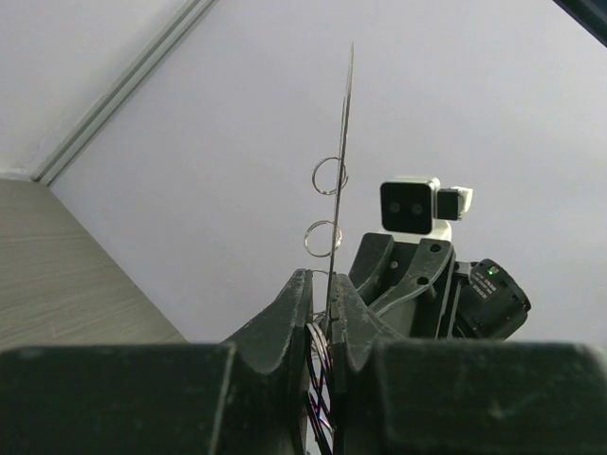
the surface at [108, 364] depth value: 3.4 centimeters
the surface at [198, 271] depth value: 81.3 centimeters
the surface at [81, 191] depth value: 85.6 centimeters
